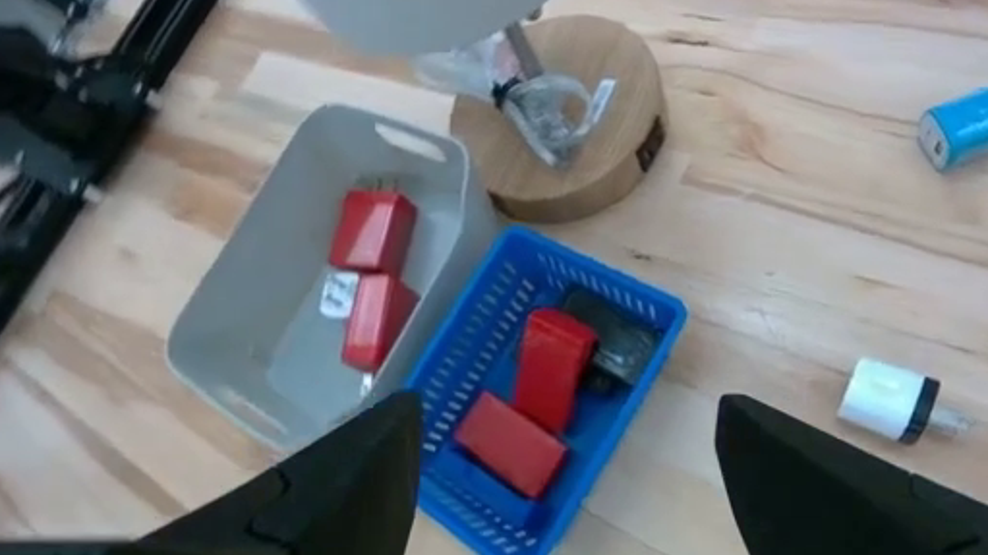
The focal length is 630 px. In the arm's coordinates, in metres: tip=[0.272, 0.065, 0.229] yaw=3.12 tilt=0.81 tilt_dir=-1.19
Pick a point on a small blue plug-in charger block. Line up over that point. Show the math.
Small blue plug-in charger block: pixel (969, 124)
Going straight down, the gripper lands at: (714, 506)
Gap right in the picture ~ 0.145 m
Gap up in the picture ~ 0.178 m
Picture right, in the arm's axes = (cos(yaw), sin(yaw)) = (cos(3.12), sin(3.12)) = (-1.000, 0.022)
Picture up, in the arm's axes = (-sin(yaw), cos(yaw)) = (-0.022, -1.000)
Move = gap right * picture right + gap up * picture up = 0.145 * (-1.000, 0.022) + 0.178 * (-0.022, -1.000) = (-0.149, -0.175) m
Goal = tip + move = (0.272, 0.065) + (-0.149, -0.175) = (0.123, -0.110) m
Length of the move = sqrt((-0.149)**2 + (-0.175)**2) = 0.230 m
Lined up already (within 0.02 m)? 0.230 >= 0.02, so no
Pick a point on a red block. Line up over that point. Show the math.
Red block: pixel (501, 436)
Going straight down, the gripper lands at: (714, 506)
Gap right in the picture ~ -0.108 m
Gap up in the picture ~ 0.039 m
Picture right, in the arm's axes = (cos(yaw), sin(yaw)) = (cos(3.12), sin(3.12)) = (-1.000, 0.022)
Picture up, in the arm's axes = (-sin(yaw), cos(yaw)) = (-0.022, -1.000)
Move = gap right * picture right + gap up * picture up = -0.108 * (-1.000, 0.022) + 0.039 * (-0.022, -1.000) = (0.107, -0.041) m
Goal = tip + move = (0.272, 0.065) + (0.107, -0.041) = (0.379, 0.024) m
Length of the move = sqrt(0.107**2 + (-0.041)**2) = 0.115 m
Lined up already (within 0.02 m)? 0.115 >= 0.02, so no
